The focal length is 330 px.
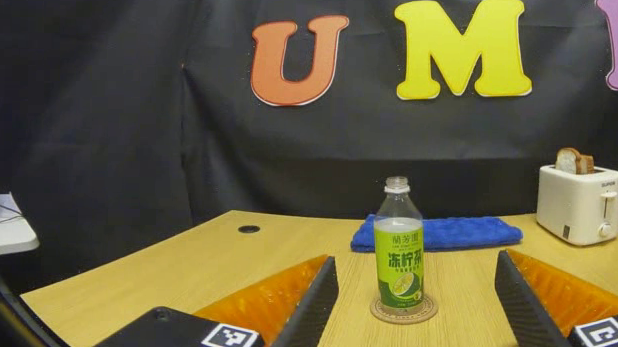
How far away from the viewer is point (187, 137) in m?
0.944

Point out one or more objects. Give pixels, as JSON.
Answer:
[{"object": "green-labelled clear plastic water bottle", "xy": [399, 250]}]

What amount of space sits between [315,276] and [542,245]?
0.547 metres

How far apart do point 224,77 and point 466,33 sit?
0.698 m

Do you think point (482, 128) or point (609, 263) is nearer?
point (609, 263)

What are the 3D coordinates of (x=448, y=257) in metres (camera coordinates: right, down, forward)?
(0.234, 0.177, 0.513)

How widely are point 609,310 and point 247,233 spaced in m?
0.714

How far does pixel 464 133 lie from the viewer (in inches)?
25.46

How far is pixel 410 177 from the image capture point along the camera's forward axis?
715mm

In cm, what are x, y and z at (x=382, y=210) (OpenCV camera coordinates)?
(8.2, 4.9, 35.9)

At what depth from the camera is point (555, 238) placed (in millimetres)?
482

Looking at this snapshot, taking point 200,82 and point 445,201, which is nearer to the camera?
point 445,201

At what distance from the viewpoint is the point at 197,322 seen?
0.299ft

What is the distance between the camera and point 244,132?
890mm

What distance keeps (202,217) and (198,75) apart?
49.1cm

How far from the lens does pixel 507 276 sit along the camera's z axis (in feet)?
0.374

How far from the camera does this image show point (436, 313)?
1.149 feet

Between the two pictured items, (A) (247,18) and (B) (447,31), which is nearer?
(B) (447,31)
